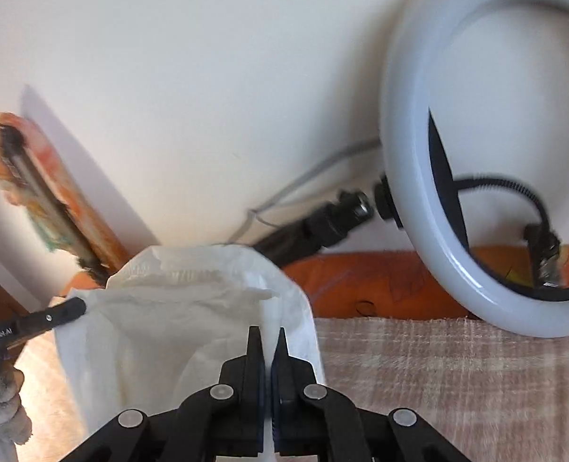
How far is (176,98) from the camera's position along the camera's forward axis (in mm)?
205

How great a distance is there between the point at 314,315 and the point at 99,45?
302 millimetres

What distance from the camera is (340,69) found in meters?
0.163

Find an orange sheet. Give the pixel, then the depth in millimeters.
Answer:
[398,284], 233 millimeters

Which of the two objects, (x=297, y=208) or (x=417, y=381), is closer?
(x=417, y=381)

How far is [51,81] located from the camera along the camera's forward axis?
0.658 feet

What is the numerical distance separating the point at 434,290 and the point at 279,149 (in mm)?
168

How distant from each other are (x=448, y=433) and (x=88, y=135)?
40.9 centimetres

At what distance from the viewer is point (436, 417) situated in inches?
5.59

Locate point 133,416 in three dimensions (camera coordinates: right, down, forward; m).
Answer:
(-0.039, 0.048, 0.057)

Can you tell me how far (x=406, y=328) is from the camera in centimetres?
19.9

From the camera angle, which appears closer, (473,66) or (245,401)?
(245,401)

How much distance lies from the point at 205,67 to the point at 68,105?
172 millimetres

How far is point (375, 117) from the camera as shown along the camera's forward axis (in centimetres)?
18.0

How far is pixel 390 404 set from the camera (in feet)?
0.529

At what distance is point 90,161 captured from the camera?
278 mm

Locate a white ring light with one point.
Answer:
[421,212]

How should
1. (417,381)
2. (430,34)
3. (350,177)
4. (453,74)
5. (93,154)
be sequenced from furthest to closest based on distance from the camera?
(93,154) → (350,177) → (417,381) → (453,74) → (430,34)

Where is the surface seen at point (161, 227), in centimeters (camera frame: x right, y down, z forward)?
(-14.7, -0.6, 33.0)
